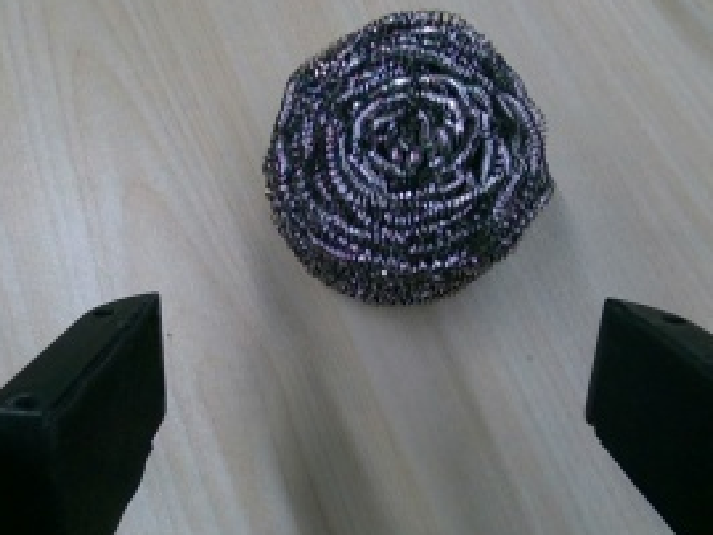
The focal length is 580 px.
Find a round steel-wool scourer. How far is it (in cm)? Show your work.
Pixel: (409, 157)
Endpoints: (287, 238), (521, 83)
Apparent size = √((521 - 287)² + (238 - 83)²) = 281 px
Real size ≈ 5.6 cm
Distance = focal length · real size / apparent size = 580 · 5.6 / 281 = 11.6 cm
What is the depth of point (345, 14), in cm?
16.2
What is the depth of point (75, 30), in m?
0.164
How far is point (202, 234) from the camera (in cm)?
15.0
